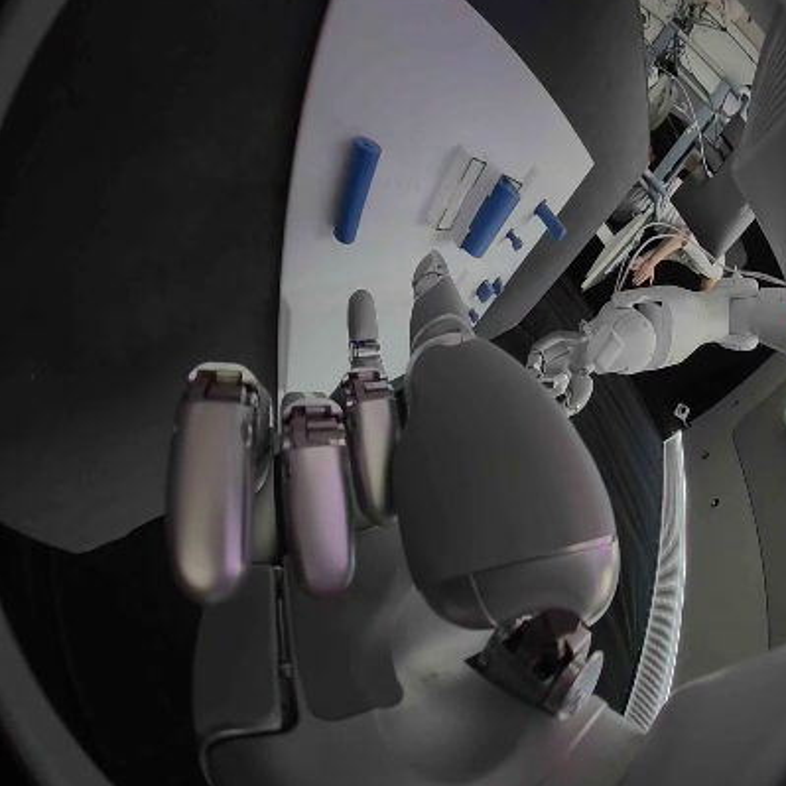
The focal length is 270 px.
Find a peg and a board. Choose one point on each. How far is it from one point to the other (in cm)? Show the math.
Peg: at (357, 190), depth ~ 12.9 cm
Board: at (426, 91), depth ~ 11.8 cm
Gap across the image ~ 5.9 cm
Depth gap = 12.9 - 11.8 = 1.1 cm
Distance = sqrt(gap across the image**2 + depth gap**2) = sqrt(5.9**2 + 1.1**2) = 6.0 cm
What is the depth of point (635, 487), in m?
1.696
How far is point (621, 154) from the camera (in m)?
0.325
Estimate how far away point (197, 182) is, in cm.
8.7
